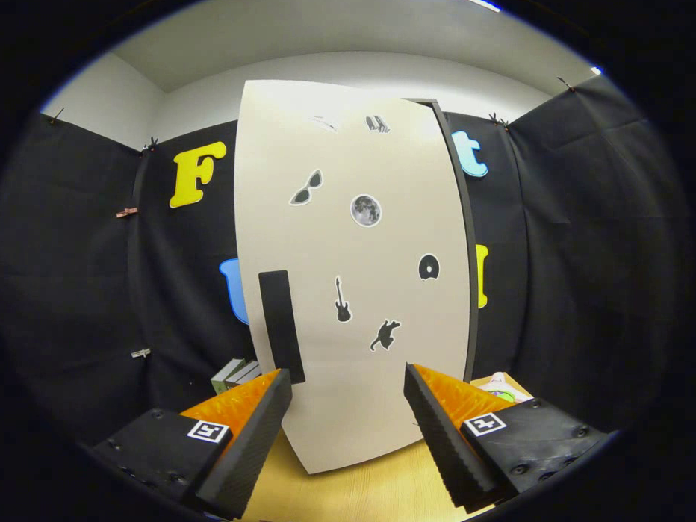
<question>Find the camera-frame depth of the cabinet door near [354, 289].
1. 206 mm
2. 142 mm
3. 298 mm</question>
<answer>3</answer>
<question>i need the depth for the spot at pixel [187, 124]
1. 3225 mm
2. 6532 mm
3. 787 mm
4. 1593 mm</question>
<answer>3</answer>
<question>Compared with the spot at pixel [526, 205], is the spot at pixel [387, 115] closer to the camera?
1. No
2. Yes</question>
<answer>2</answer>
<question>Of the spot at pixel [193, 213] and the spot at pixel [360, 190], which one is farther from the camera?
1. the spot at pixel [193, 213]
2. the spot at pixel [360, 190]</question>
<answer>1</answer>
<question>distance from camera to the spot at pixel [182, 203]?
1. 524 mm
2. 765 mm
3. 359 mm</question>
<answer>2</answer>
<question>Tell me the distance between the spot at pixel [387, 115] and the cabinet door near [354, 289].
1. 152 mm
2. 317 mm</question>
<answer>2</answer>
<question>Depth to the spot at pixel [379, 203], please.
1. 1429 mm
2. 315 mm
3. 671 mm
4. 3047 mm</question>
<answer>2</answer>
